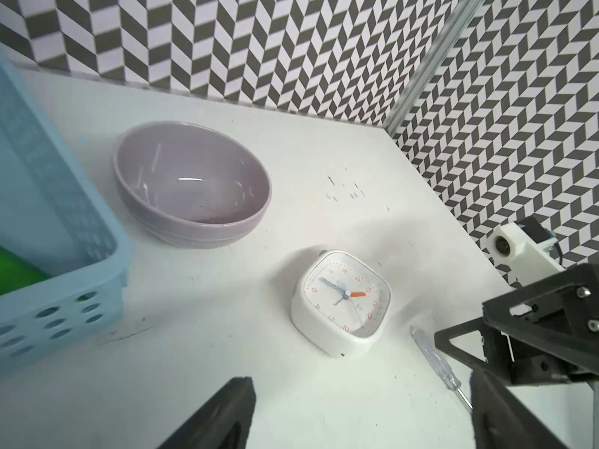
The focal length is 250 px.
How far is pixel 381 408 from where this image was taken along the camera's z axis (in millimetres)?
233

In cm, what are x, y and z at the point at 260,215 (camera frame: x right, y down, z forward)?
(-3.3, -0.7, 23.8)

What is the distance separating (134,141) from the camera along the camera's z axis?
239 millimetres

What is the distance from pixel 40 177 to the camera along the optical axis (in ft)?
0.73

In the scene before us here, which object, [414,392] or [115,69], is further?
[115,69]

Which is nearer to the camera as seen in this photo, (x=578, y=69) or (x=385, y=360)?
(x=385, y=360)

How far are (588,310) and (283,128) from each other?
17.50 inches

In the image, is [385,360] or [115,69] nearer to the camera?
[385,360]

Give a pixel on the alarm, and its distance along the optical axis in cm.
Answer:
(340, 304), 25.8 cm

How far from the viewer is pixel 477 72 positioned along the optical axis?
537 millimetres

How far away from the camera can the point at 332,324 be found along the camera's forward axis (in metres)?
0.22

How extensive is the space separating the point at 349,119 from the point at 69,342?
0.63m

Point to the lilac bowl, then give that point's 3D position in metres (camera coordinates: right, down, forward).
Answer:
[191,229], at (-0.082, 0.004, 0.209)

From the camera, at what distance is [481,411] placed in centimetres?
7.6

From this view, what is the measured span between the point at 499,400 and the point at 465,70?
70.7 centimetres

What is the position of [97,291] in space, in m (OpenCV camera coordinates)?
(-0.107, 0.034, 0.149)

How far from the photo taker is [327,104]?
570 mm

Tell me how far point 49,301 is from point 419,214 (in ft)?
1.70

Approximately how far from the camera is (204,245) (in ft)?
0.75
